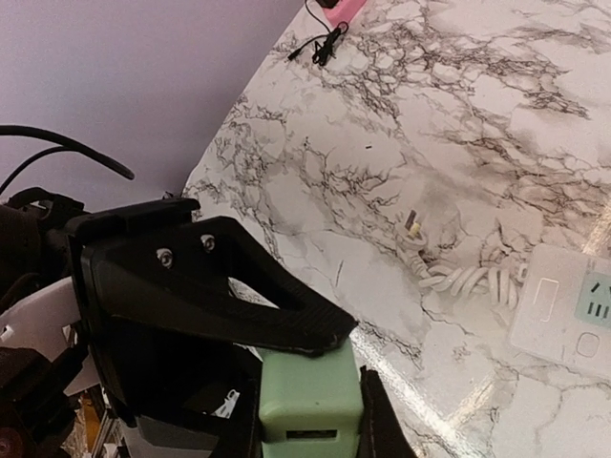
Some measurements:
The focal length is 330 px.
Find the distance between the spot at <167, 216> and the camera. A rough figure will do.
13 cm
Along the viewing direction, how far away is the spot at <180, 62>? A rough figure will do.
57 cm
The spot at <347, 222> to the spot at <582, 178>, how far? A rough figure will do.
24 cm
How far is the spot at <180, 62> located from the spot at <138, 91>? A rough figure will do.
10 cm
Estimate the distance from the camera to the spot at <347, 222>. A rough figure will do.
35 cm
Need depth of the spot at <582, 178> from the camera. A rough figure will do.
20 cm
